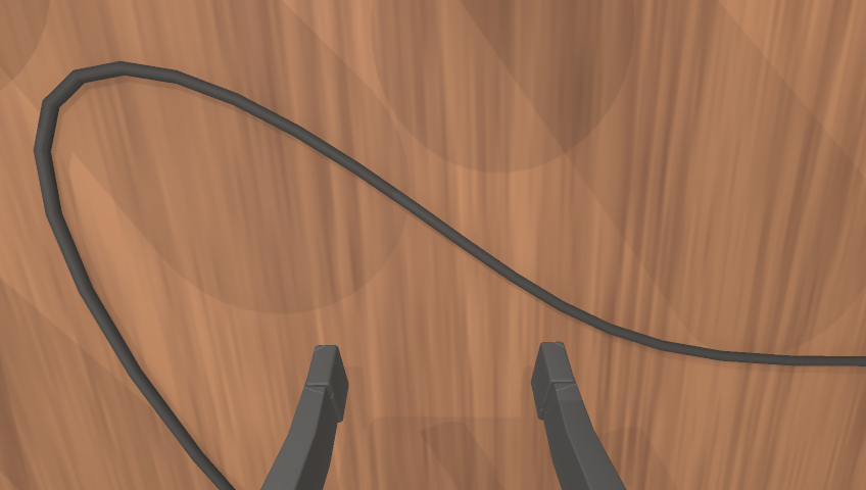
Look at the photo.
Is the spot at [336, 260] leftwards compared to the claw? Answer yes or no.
Yes
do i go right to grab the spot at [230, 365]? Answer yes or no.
No
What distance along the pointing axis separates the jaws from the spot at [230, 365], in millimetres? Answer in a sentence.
Along the gripper's pointing direction, the spot at [230, 365] lies ahead of the fingertips by 17 mm.
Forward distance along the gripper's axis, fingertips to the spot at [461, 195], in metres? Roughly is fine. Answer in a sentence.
The forward offset of the spot at [461, 195] from the gripper's fingertips along the approach axis is 0.05 m.
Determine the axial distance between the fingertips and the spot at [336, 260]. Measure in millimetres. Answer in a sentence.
The spot at [336, 260] lies ahead of the gripper tips, along the gripper axis, by 39 mm.
